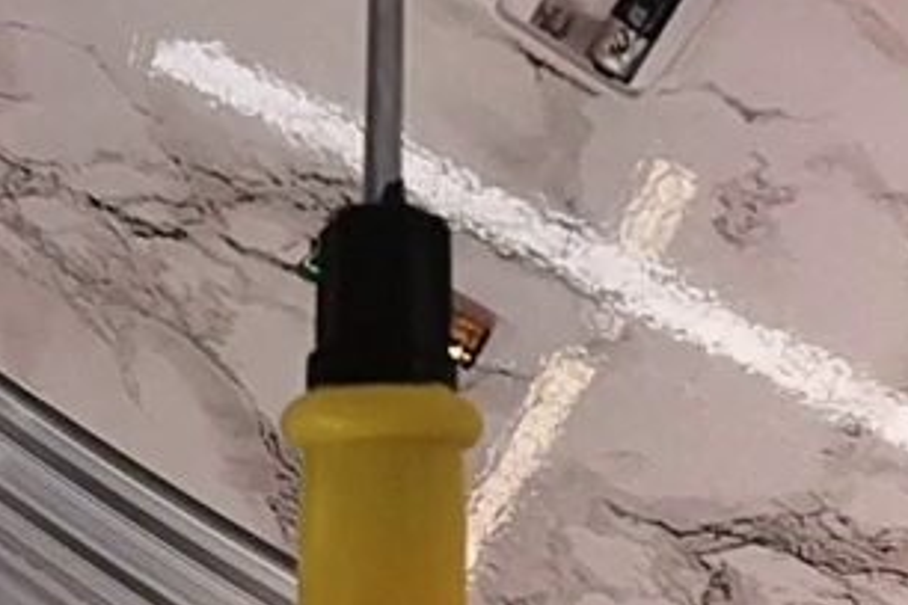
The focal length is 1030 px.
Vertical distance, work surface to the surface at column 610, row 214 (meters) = 0.000
